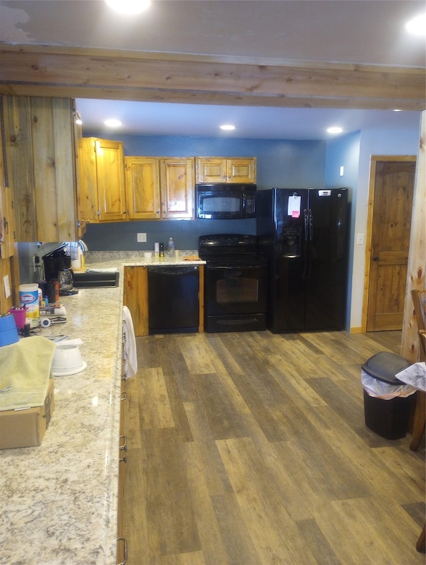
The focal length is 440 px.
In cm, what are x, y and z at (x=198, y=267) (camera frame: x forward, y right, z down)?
(499, -16, -17)

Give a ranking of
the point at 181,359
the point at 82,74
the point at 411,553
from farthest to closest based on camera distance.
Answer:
the point at 181,359 → the point at 82,74 → the point at 411,553

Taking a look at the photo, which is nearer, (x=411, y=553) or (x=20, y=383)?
(x=20, y=383)

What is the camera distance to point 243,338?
16.3 feet

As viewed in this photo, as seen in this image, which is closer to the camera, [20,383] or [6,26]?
[20,383]

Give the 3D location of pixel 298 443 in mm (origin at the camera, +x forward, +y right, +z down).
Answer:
(2807, 543, 1021)

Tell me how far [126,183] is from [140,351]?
1900 mm

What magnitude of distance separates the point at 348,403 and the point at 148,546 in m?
1.94

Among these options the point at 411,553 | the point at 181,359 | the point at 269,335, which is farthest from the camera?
the point at 269,335

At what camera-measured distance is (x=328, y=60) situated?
2441 mm

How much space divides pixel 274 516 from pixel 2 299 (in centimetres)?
175

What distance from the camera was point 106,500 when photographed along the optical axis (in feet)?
3.32

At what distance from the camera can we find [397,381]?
2.70 m

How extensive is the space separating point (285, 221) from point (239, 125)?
1146 mm

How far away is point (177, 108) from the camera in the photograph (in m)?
3.53

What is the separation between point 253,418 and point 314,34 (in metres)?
2.38

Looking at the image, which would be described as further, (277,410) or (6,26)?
(277,410)

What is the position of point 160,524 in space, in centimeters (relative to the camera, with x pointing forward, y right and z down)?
(209, -25, 115)

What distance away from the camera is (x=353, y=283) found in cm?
511

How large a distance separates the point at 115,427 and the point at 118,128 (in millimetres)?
3957

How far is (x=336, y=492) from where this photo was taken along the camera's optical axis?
2.33 m

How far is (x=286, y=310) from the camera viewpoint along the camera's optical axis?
509 cm

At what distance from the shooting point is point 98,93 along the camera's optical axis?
2562 millimetres
